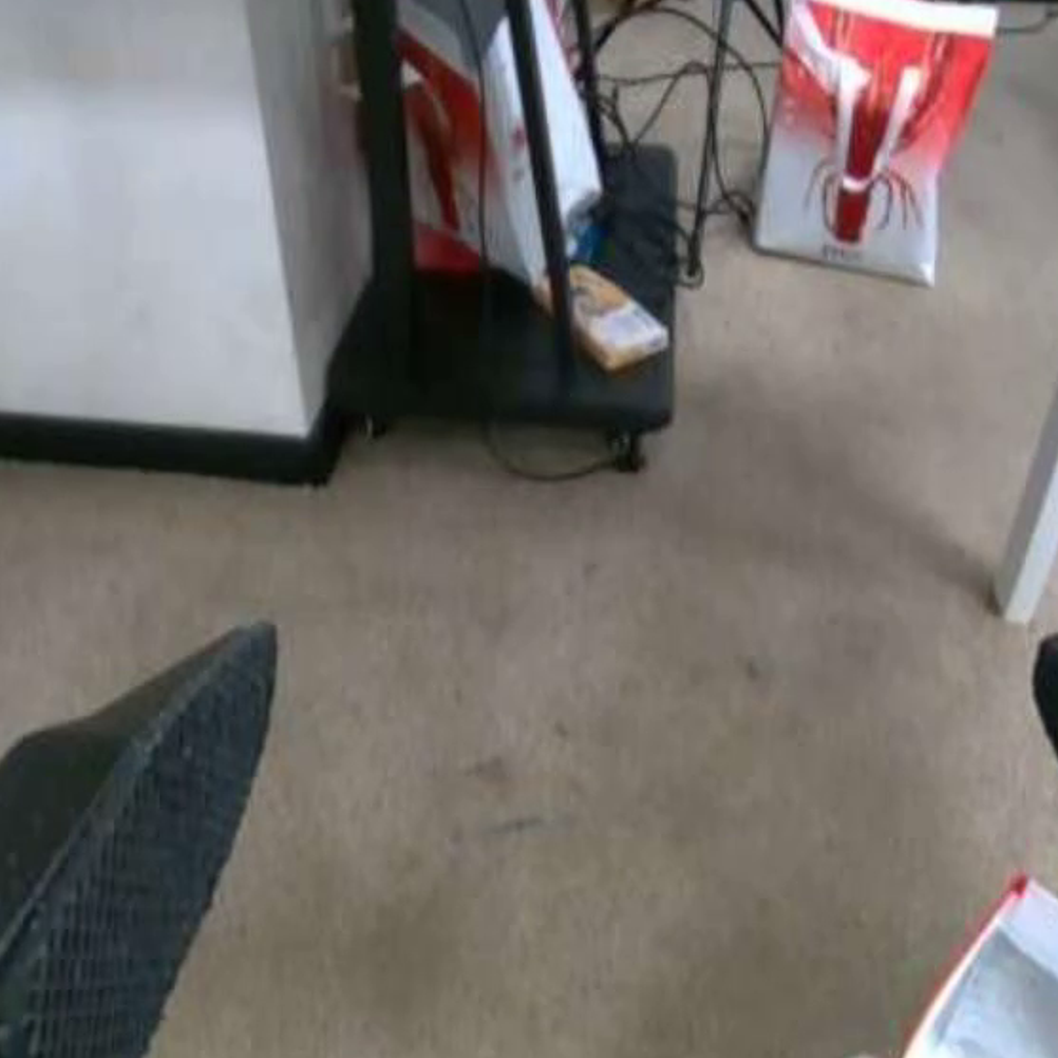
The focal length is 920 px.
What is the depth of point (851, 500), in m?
1.079
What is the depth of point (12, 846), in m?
0.073
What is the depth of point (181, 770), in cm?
8.8
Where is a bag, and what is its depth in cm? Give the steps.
Location: (884, 65)
Endpoints: (775, 109), (954, 145)
Apparent span = √((954 - 775)² + (145 - 109)²) = 183 px
True span ≈ 25.9 cm
Distance = focal length × true span / apparent span = 920 × 25.9 / 183 = 130.2 cm
